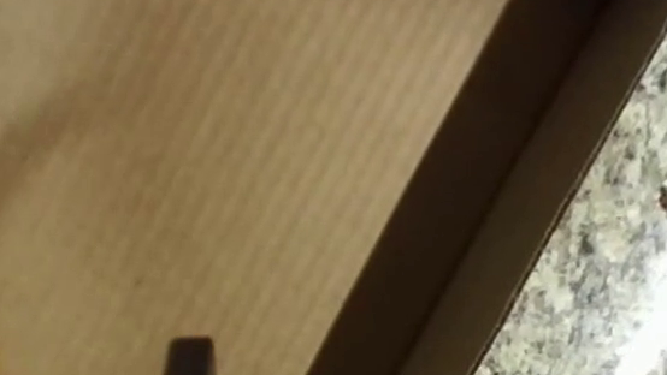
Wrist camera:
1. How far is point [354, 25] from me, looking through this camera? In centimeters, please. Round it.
31 cm
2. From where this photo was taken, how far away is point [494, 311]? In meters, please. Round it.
0.30 m
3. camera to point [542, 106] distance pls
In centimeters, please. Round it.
32 cm
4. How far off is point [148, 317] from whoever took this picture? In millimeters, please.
300 mm
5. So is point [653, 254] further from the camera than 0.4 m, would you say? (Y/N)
N
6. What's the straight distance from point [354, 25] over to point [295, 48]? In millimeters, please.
22 mm
